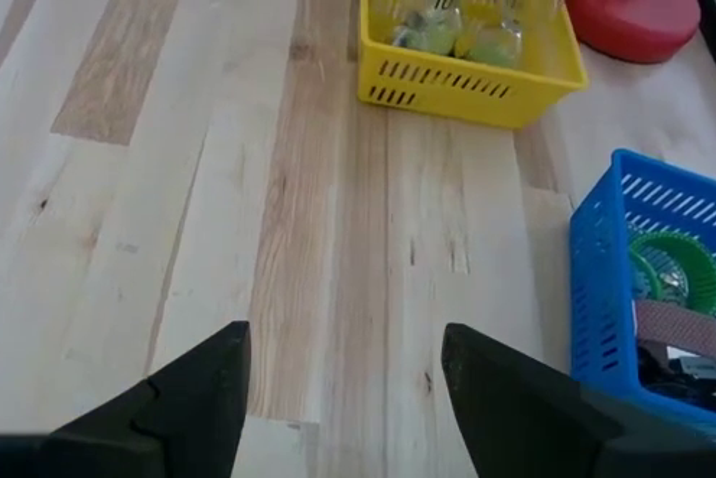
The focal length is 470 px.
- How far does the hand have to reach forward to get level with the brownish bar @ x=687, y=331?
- 107 millimetres.
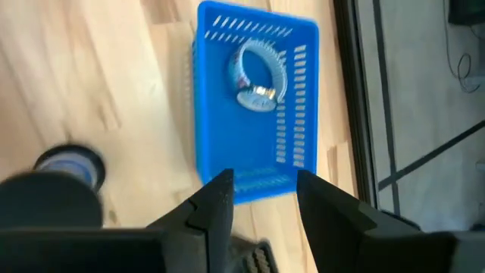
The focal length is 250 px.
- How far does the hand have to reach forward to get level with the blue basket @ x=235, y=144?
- 139 millimetres.
